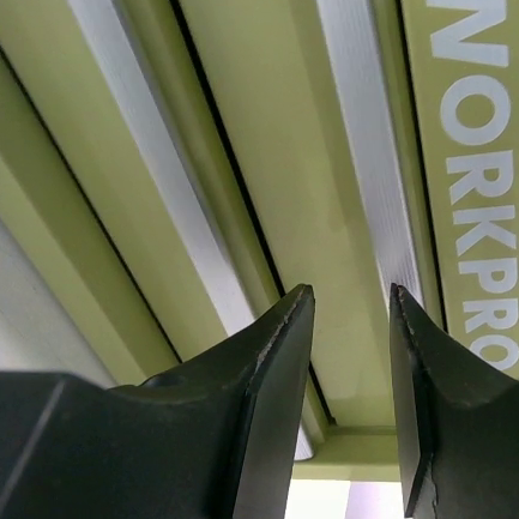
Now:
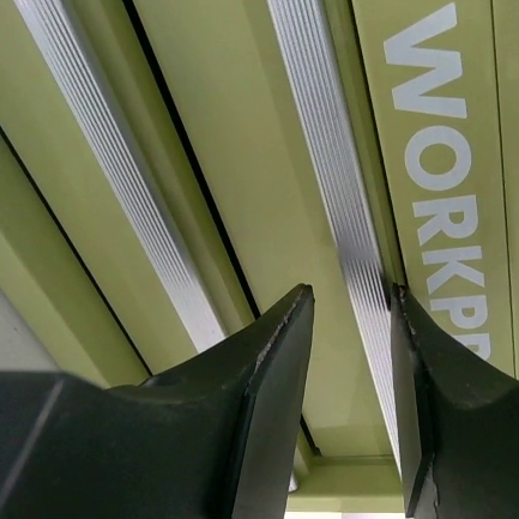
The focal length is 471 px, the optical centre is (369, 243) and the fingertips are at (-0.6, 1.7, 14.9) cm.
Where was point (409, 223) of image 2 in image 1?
[441, 181]
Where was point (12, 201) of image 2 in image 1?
[32, 158]
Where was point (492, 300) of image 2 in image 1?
out of view
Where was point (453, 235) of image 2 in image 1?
[487, 193]
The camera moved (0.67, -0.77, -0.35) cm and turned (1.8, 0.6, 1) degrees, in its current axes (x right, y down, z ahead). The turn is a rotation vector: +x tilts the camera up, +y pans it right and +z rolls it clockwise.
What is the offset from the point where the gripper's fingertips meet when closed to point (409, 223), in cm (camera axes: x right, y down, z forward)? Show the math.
Same point in image 1: (441, 181)
Lens distortion: small
With the camera's turn undone = (441, 181) rotated by (-1.8, -0.6, -1) degrees = (435, 195)
Parallax in y = 195 − 223 = -28 px
Pixels from centre = 195 − 243 = -48 px
Depth = (focal length × move down − pixels from centre × move ahead) ÷ parallax = (471 × (-0.77) − (-48) × (-0.35)) ÷ (-28) = (-362.67 − 16.8) ÷ (-28) = -379.47 ÷ (-28) = 13.6 cm
Right of the camera = (x − centre x) × depth ÷ focal length = (409 − 369) × 13.6 ÷ 471 = 1.2 cm
Down from the camera = (y − centre y) × depth ÷ focal length = (223 − 243) × 13.6 ÷ 471 = -0.6 cm
Offset = (right, down, depth) − fingertips = (1.2, -0.6, 13.6) − (-0.6, 1.7, 14.9) = (1.8, -2.3, -1.3) cm
Between the fingers? no
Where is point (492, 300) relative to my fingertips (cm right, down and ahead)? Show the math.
Same point in image 1: out of view, so can't triangulate
Depth ≈ 14.2 cm
Right of the camera = (x − centre x) × depth ÷ focal length = (492 − 369) × 14.2 ÷ 471 = 3.7 cm
Down from the camera = (y − centre y) × depth ÷ focal length = (300 − 243) × 14.2 ÷ 471 = 1.7 cm
Offset = (right, down, depth) − fingertips = (3.7, 1.7, 14.2) − (-0.6, 1.7, 14.9) = (4.3, 0.0, -0.7) cm
Between the fingers? maybe
